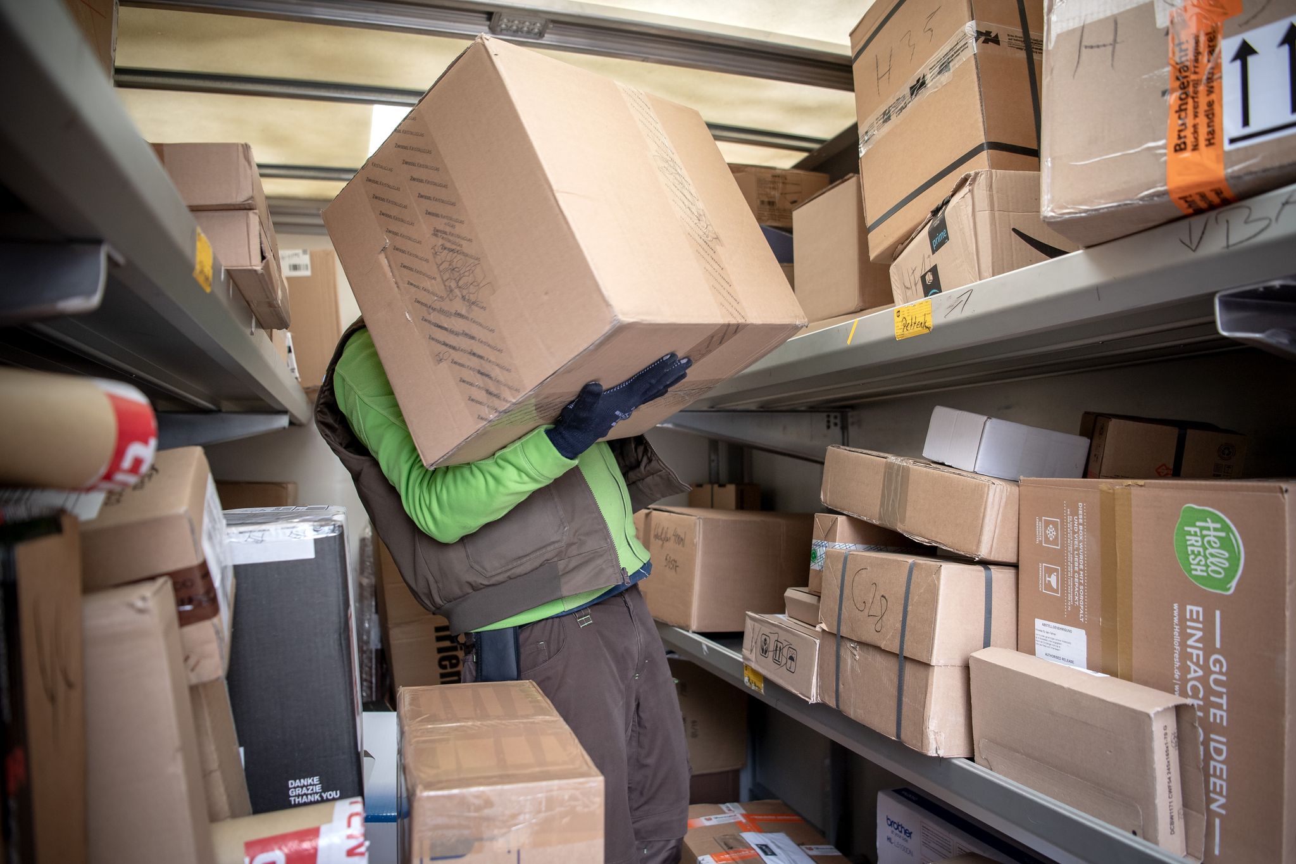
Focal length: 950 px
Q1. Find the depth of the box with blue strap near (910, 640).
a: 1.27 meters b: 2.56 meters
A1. a

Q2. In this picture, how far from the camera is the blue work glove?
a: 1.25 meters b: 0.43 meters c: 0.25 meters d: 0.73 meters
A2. a

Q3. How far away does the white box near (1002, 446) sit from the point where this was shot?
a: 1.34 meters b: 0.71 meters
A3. a

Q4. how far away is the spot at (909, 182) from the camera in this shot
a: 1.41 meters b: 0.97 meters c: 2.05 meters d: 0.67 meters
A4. a

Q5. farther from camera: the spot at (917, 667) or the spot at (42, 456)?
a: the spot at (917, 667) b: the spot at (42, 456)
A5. a

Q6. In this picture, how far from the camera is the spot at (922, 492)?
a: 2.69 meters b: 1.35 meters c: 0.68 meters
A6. b

